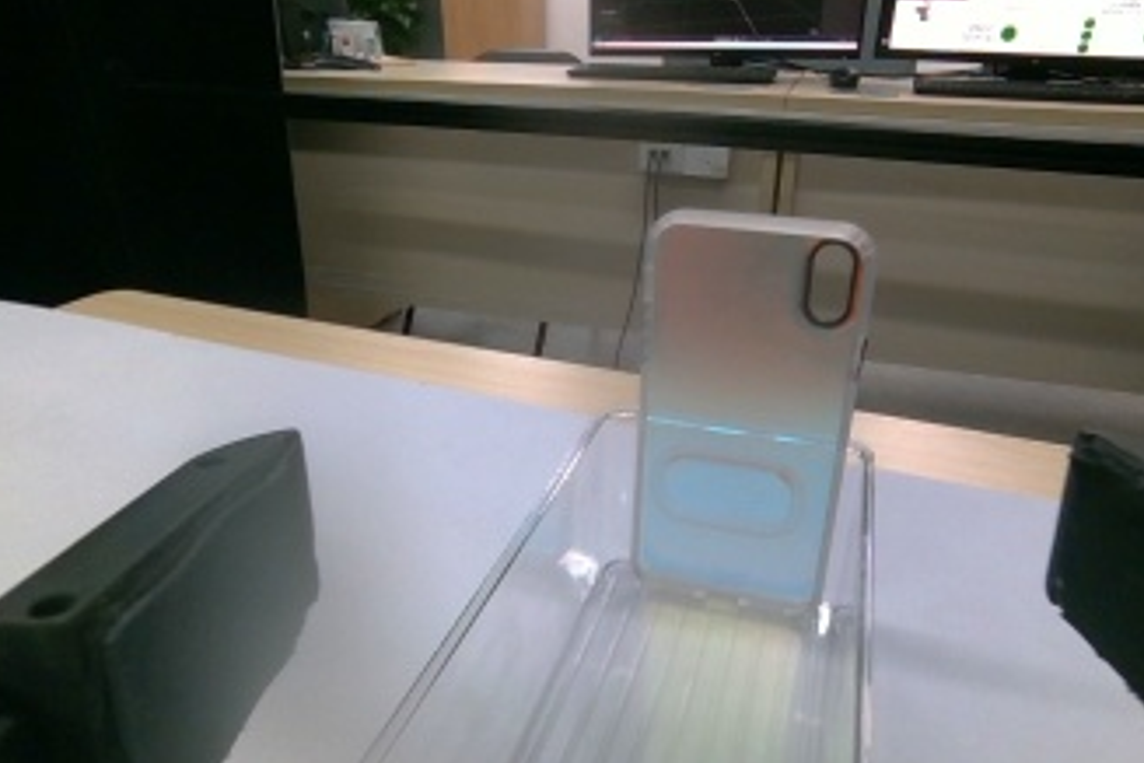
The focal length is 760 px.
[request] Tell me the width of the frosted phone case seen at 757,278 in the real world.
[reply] ~2.8 inches.
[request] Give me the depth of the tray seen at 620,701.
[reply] ~10.1 inches.
